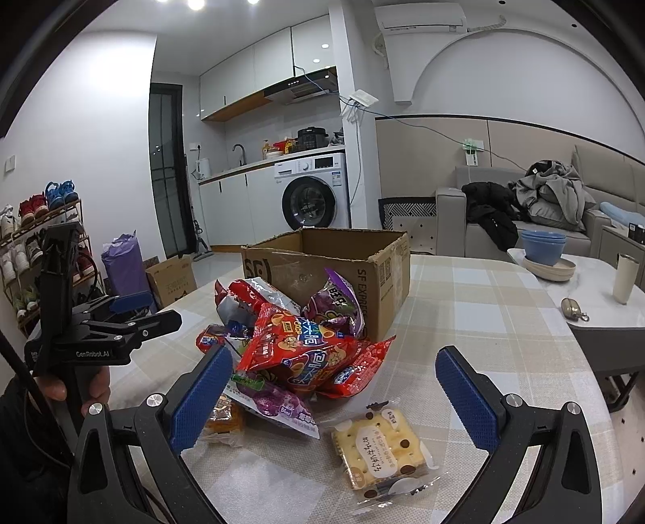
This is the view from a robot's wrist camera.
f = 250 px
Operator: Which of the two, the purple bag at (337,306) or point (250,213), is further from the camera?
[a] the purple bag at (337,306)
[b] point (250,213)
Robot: [b]
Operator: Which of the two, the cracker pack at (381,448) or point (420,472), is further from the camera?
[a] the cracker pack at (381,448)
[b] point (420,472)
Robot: [a]
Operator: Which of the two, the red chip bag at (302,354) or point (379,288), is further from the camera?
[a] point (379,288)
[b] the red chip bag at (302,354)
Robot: [a]
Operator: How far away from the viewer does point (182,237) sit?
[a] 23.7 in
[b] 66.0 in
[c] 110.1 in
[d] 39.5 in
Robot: [c]
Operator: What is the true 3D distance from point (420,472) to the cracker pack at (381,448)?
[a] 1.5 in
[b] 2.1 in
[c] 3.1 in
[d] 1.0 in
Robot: [a]
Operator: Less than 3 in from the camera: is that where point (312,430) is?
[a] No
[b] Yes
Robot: [a]
